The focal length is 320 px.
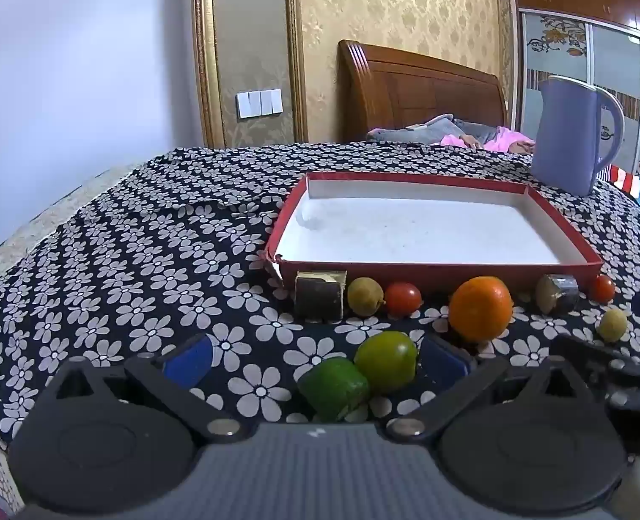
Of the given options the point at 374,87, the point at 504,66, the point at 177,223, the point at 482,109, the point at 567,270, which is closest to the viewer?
the point at 567,270

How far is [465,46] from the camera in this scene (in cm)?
167.6

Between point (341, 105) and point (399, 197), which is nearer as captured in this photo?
point (399, 197)

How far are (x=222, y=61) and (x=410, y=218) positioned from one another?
2.845 feet

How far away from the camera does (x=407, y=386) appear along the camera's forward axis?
16.6cm

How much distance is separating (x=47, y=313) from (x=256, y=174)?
16.04 inches

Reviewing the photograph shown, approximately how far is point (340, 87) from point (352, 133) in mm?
212

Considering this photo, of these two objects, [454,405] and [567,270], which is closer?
[454,405]

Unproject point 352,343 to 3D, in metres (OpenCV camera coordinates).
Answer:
(0.020, 0.053, 0.195)

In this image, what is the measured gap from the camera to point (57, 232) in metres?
0.390

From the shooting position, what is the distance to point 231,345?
0.646ft

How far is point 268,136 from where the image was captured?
3.477ft

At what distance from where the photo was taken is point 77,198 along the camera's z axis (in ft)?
1.773

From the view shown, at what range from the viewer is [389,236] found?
1.055ft

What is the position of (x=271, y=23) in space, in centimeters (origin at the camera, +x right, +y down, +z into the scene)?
(-16.7, -83.0, 86.8)

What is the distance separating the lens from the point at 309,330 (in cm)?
20.8

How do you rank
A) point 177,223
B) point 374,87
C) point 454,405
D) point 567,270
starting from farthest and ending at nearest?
point 374,87 → point 177,223 → point 567,270 → point 454,405

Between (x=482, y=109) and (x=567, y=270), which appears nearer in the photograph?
(x=567, y=270)

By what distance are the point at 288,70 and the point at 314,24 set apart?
269 mm

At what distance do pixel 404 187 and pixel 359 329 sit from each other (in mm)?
239

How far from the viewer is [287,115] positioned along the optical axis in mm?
1072

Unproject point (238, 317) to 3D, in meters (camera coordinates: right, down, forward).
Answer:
(-0.058, 0.041, 0.218)

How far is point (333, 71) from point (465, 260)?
3.874 ft
